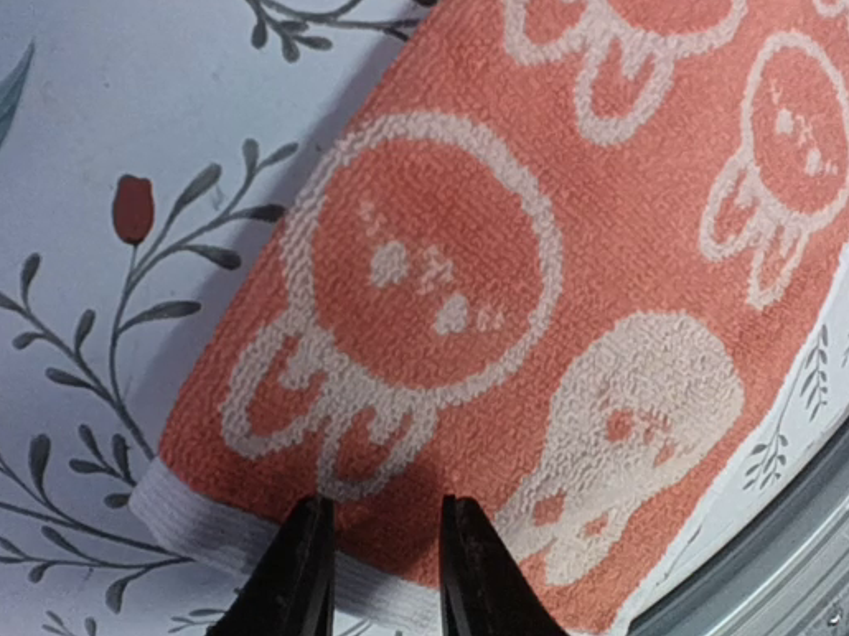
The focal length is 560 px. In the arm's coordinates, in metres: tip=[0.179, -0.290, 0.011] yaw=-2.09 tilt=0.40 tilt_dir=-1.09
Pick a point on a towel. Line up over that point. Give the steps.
Towel: pixel (534, 300)
Going straight down, the gripper lands at: (385, 514)
Offset right in the picture ≈ 0.027 m
Offset up in the picture ≈ 0.040 m
Picture right, in the arm's axes = (cos(yaw), sin(yaw)) = (cos(-2.09), sin(-2.09)) = (-0.496, -0.868)
Picture up, in the arm's axes = (-sin(yaw), cos(yaw)) = (0.868, -0.496)
Move = offset right · picture right + offset up · picture up = 0.027 · (-0.496, -0.868) + 0.040 · (0.868, -0.496) = (0.021, -0.043) m
New position = tip + move = (0.179, -0.290) + (0.021, -0.043) = (0.200, -0.333) m
Distance to move = √(0.021² + (-0.043)²) = 0.048 m
Lined up before the move (within 0.02 m)? 0.048 ≥ 0.02, so no
